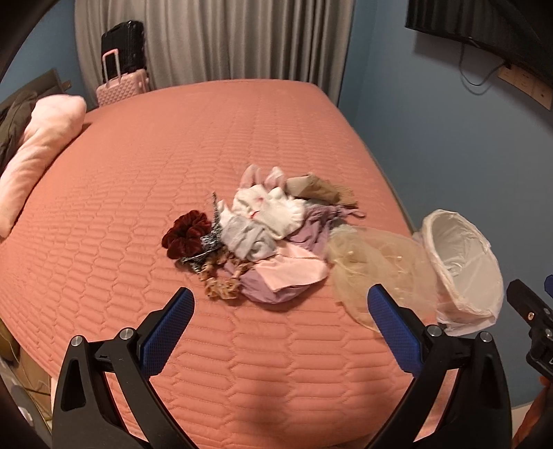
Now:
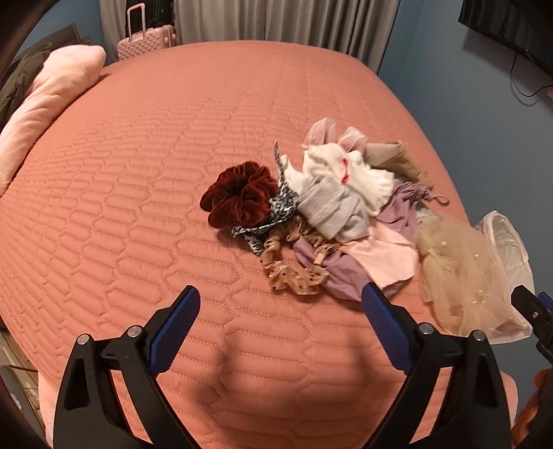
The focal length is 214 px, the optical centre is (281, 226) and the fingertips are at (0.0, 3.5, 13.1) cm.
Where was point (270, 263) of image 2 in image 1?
[204, 279]
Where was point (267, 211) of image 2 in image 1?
[200, 245]
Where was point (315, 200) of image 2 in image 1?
[228, 235]
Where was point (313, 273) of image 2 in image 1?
[231, 284]
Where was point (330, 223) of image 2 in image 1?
[240, 248]
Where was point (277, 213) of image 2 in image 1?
[206, 246]
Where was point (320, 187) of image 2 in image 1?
[229, 225]
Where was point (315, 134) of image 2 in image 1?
[245, 179]
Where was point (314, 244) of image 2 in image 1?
[235, 264]
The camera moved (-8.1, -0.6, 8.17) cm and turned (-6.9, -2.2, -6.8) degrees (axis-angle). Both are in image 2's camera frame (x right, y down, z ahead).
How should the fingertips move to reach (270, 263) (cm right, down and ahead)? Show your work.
In image 1: (204, 279)
Lens distortion: too large to triangulate
Estimated depth: about 17.7 cm
Right of the camera = (x - centre x) * depth / focal length = (270 - 281) * 17.7 / 214 = -0.9 cm
Down from the camera = (y - centre y) * depth / focal length = (263 - 226) * 17.7 / 214 = 3.1 cm
Offset = (right, down, depth) - fingertips = (-0.9, 3.1, 17.7) - (0.0, 3.5, 13.1) = (-0.9, -0.4, 4.6) cm
Would the fingertips close on that exact spot? no
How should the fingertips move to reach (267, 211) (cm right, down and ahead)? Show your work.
In image 1: (200, 245)
Lens distortion: too large to triangulate
Estimated depth: about 18.0 cm
Right of the camera = (x - centre x) * depth / focal length = (267 - 281) * 18.0 / 214 = -1.2 cm
Down from the camera = (y - centre y) * depth / focal length = (211 - 226) * 18.0 / 214 = -1.3 cm
Offset = (right, down, depth) - fingertips = (-1.2, -1.3, 18.0) - (0.0, 3.5, 13.1) = (-1.2, -4.8, 4.9) cm
Would the fingertips close on that exact spot? no
